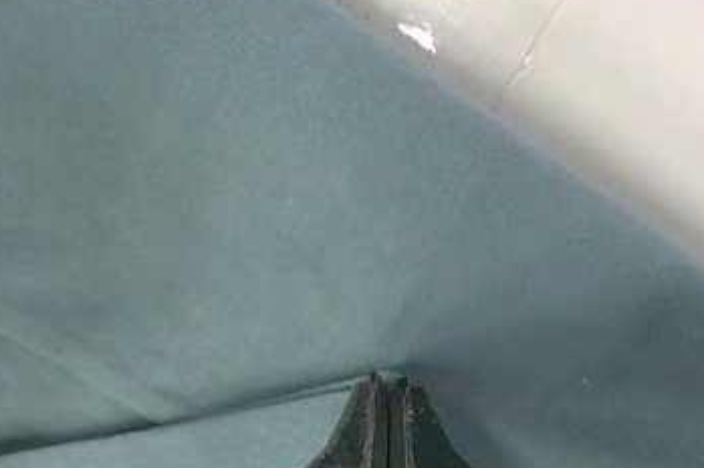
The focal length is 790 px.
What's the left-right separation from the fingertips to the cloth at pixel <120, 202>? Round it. For the fingers to line up with the cloth at pixel <120, 202>, the hand should shift 6cm left.
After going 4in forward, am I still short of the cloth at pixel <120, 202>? no
